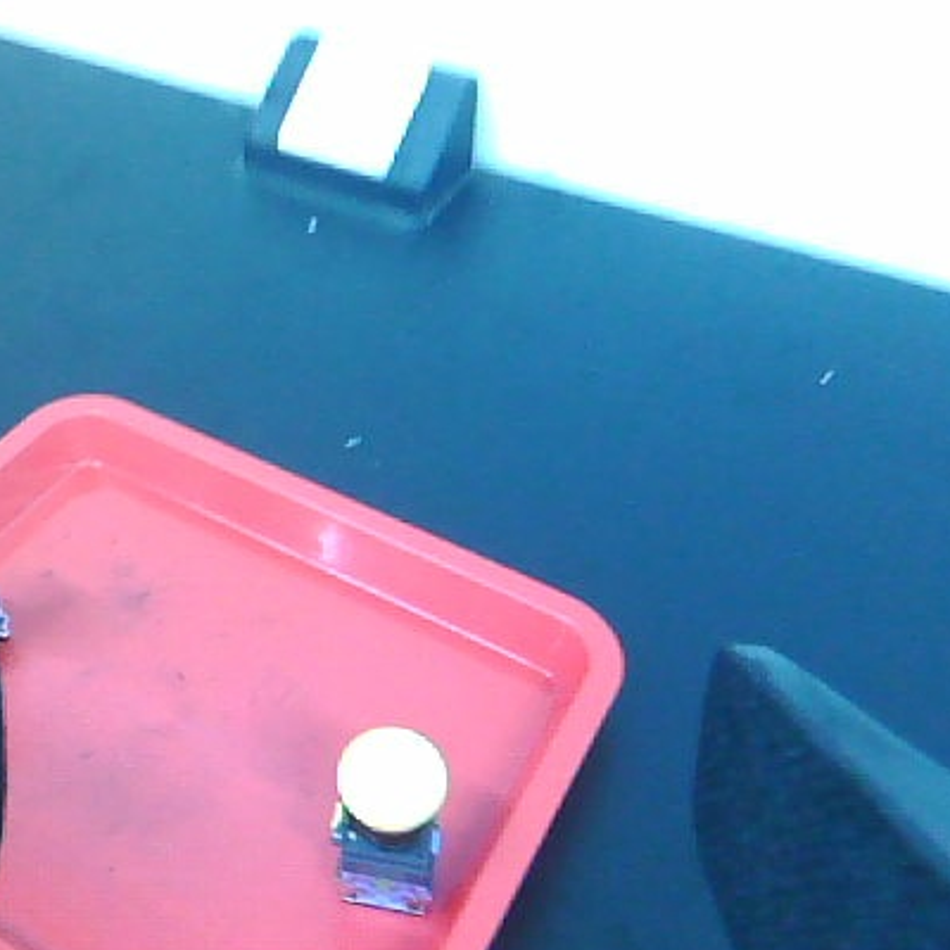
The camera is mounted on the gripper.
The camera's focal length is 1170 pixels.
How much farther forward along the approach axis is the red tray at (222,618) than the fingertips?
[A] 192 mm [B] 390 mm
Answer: [B]
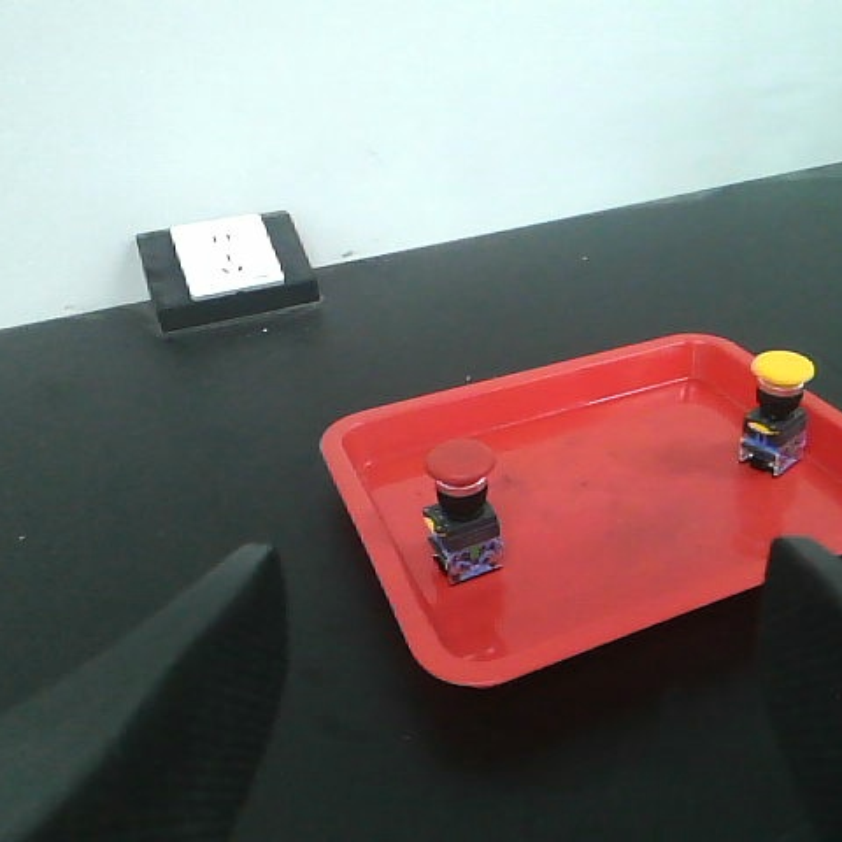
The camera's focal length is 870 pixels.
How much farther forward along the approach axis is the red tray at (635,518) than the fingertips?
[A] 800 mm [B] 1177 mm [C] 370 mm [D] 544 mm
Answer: [C]
